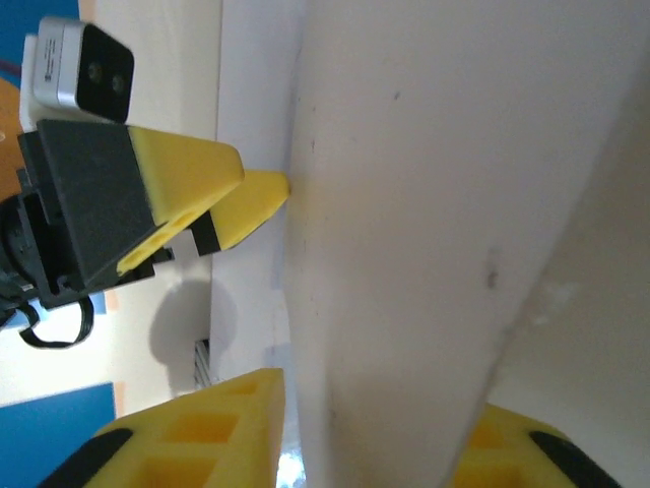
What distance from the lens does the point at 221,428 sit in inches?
2.83

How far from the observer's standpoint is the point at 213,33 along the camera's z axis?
47.3 cm

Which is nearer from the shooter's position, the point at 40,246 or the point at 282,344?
the point at 40,246

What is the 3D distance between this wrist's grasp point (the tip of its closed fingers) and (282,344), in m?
0.25

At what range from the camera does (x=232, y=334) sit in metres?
0.47

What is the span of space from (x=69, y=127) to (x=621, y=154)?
0.565ft

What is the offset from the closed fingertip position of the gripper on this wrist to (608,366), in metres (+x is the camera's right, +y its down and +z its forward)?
(0.083, 0.002, 0.022)

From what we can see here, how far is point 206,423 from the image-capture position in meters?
0.07

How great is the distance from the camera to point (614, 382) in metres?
0.12

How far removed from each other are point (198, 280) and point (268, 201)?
1.289ft

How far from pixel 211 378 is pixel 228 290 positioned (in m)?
0.18

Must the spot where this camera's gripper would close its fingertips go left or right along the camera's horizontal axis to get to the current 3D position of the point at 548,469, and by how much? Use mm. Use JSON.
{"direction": "right", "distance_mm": 30}

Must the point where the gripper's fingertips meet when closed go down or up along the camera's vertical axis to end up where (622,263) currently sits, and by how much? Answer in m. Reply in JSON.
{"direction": "up", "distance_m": 0.028}

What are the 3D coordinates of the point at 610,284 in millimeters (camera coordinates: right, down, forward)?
(83, 12, 114)

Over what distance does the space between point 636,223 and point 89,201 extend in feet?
0.55

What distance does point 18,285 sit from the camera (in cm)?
20.6

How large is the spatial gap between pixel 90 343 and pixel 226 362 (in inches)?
8.67

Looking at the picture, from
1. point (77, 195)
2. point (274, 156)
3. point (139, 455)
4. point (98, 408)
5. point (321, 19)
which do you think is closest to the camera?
point (139, 455)

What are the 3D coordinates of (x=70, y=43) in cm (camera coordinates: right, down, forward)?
(-11.9, -9.4, 18.6)

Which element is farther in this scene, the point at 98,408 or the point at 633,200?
the point at 98,408

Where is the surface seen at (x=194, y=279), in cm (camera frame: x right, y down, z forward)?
(-19.4, 5.3, 60.2)

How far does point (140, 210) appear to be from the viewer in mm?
137

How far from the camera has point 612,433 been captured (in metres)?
0.12

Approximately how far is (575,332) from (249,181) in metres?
0.19

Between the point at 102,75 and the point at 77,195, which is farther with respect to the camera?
the point at 102,75

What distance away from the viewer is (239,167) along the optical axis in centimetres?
15.6

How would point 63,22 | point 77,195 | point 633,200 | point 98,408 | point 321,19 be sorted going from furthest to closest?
point 98,408
point 321,19
point 63,22
point 77,195
point 633,200
